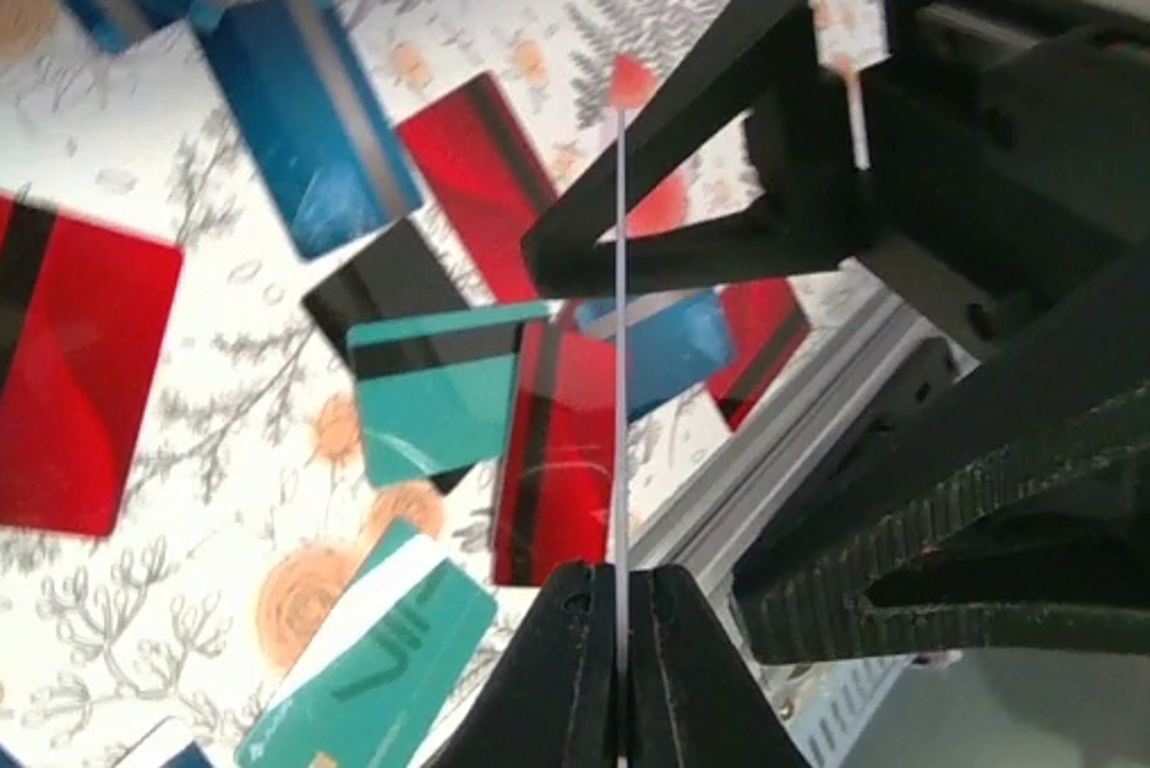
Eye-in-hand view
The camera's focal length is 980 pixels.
To push the blue VIP card near 299,94 off the farther of the photo's left and right edges, which side of it do I poke, right or left?
left
Turning the camera which way, right or left, would succeed in moving the teal card near 338,732 toward the centre of the frame?
left
Turning the picture 90 degrees anticlockwise into portrait, which half would hold the teal card near 338,732, the bottom or top?
bottom
